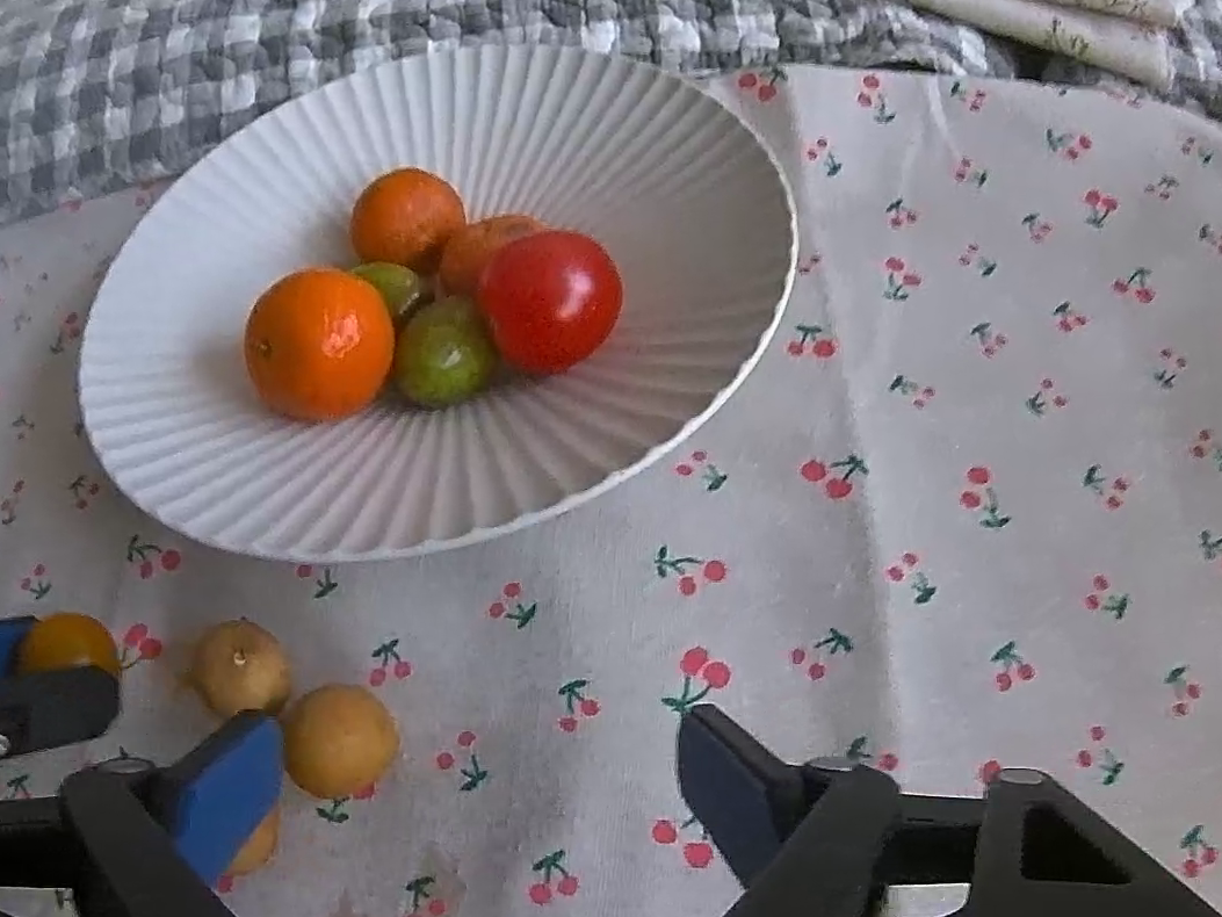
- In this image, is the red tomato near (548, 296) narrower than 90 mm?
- yes
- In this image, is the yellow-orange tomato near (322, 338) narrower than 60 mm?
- yes
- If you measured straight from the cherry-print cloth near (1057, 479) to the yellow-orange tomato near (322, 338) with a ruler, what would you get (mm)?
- 200 mm
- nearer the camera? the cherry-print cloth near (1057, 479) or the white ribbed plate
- the cherry-print cloth
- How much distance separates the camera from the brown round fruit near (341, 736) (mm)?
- 187 mm
